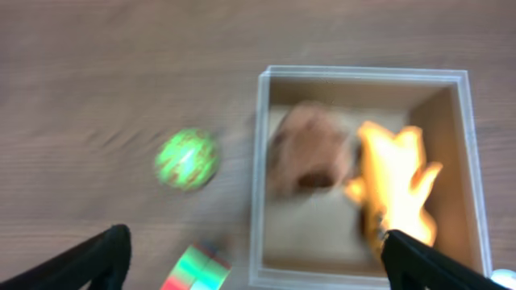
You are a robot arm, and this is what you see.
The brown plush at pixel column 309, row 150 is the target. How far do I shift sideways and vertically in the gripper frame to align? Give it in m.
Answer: right by 0.044 m / down by 0.031 m
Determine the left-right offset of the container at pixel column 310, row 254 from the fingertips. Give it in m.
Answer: right by 0.061 m
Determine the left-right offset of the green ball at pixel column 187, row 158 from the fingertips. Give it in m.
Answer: left by 0.074 m
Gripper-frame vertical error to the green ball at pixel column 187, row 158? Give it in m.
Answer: down by 0.060 m
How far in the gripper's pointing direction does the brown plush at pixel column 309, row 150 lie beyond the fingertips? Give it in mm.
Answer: 131 mm
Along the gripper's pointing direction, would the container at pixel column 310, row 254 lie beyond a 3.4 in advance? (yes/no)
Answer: yes
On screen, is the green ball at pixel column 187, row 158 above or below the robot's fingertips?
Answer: above
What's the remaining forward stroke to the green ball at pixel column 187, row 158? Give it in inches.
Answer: 6.7 in
